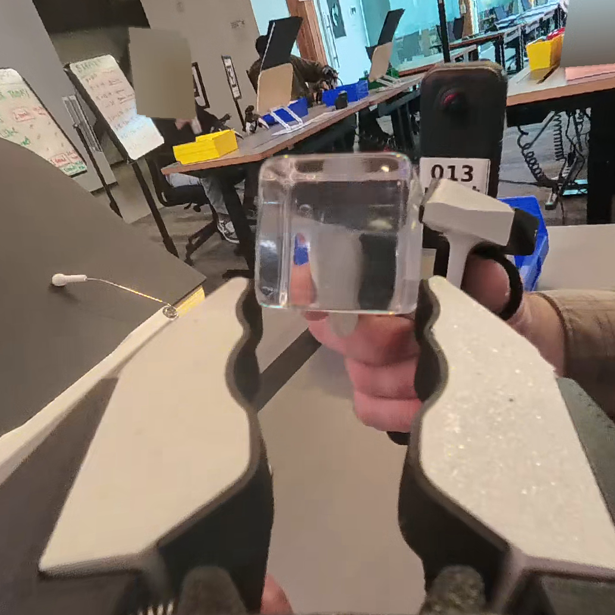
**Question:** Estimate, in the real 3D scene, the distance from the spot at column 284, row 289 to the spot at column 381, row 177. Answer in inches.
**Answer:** I'd say 1.4in.

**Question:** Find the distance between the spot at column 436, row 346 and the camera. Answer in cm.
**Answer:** It's about 9.8cm away.

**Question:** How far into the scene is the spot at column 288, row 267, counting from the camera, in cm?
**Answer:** 12.2cm, roughly.

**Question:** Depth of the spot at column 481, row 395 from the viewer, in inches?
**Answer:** 3.3in or so.

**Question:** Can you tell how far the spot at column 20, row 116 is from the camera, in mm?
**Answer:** It's roughly 1399mm from the lens.

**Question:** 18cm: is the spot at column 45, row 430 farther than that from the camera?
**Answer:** yes

